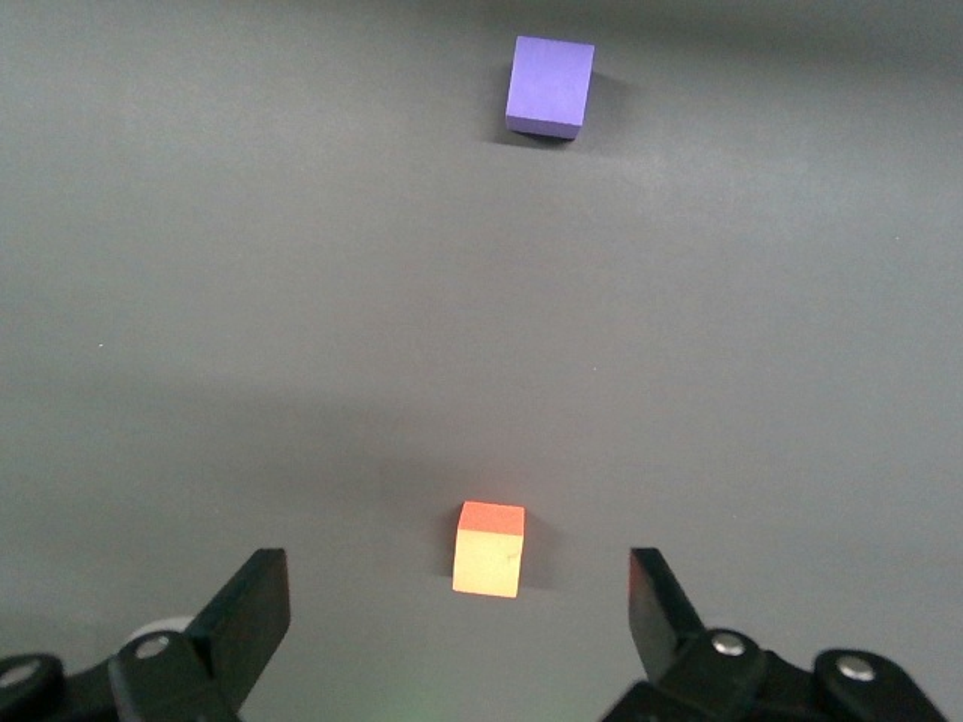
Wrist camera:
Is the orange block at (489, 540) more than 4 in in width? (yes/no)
no
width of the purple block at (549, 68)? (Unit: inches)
2.4 in
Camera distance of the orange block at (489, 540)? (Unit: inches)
20.5 in
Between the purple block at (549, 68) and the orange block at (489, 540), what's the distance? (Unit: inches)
15.6 in
